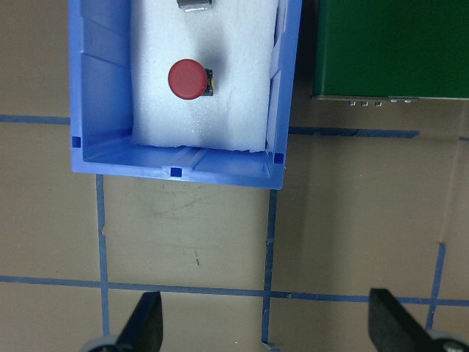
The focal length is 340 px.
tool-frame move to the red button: Left 61 millimetres, then up 131 millimetres, then forward 184 millimetres.
